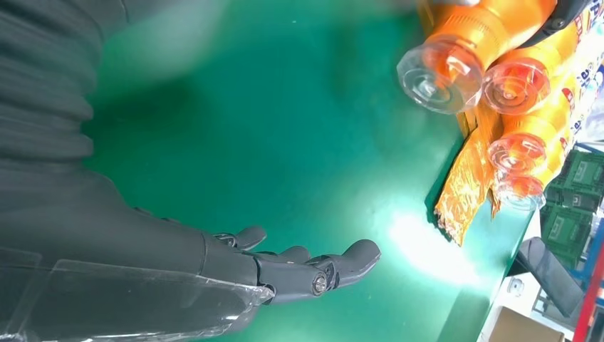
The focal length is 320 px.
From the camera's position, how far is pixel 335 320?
307mm

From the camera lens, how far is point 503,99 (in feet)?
1.181

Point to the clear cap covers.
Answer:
(437, 75)

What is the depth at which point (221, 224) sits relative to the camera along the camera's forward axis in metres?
0.201

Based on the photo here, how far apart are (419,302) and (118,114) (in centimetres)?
42.4

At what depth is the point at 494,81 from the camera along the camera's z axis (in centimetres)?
35.3

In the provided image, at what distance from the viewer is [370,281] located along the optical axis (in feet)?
1.091

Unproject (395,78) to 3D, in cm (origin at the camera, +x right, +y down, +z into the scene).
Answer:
(8.4, -8.3, 28.5)

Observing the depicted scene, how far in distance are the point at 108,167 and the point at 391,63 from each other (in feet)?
0.752

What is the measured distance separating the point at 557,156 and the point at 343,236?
37.4 cm

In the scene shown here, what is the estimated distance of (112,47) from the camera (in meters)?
0.143

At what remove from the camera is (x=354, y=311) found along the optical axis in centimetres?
32.6

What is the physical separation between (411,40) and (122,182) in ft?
0.851

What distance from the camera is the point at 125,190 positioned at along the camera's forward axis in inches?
6.33

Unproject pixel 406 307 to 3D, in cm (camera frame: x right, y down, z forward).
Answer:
(13.3, 17.5, 40.5)
